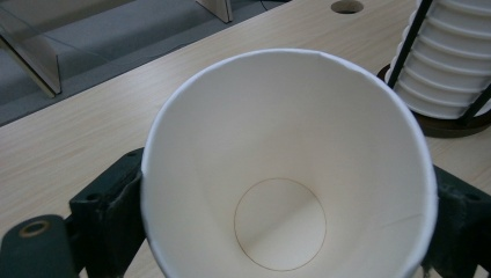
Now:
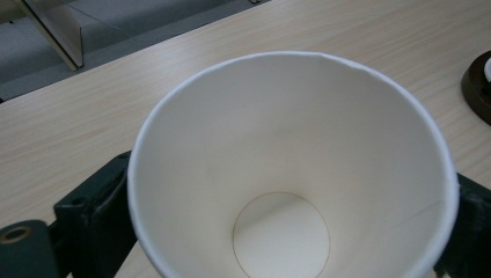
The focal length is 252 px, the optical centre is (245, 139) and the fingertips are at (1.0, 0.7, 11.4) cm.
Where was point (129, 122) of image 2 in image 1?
[107, 140]
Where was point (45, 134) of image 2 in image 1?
[31, 156]
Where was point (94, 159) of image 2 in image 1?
[77, 173]
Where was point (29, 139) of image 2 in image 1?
[16, 162]
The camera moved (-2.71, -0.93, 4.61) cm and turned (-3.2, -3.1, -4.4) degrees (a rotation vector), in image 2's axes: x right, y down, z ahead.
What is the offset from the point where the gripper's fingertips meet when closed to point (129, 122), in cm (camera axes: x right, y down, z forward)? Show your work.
Same point in image 1: (107, 140)
Lens distortion: small
Without the rotation = (107, 140) rotated by (3.2, 3.1, 4.4) degrees = (125, 116)
Parallax in y = 116 - 122 = -6 px, too small to triangulate
Depth ≈ 22.8 cm
Right of the camera = (x - centre x) × depth / focal length = (129 - 245) × 22.8 / 252 = -10.5 cm
Down from the camera = (y - centre y) × depth / focal length = (122 - 139) × 22.8 / 252 = -1.5 cm
From the fingertips = (right, down, depth) - fingertips = (-10.5, -1.5, 22.8) - (1.0, 0.7, 11.4) = (-11.5, -2.2, 11.4) cm
Between the fingers? no
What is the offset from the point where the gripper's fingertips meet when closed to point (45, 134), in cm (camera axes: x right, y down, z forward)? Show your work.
Same point in image 1: (31, 156)
Lens distortion: small
Without the rotation = (31, 156) rotated by (3.2, 3.1, 4.4) degrees = (53, 126)
Parallax in x = 53 - 45 = 8 px, too small to triangulate
Depth ≈ 22.9 cm
Right of the camera ≈ -18.4 cm
Down from the camera ≈ -0.4 cm
From the fingertips = (right, down, depth) - fingertips = (-18.4, -0.4, 22.9) - (1.0, 0.7, 11.4) = (-19.4, -1.1, 11.5) cm
Between the fingers? no
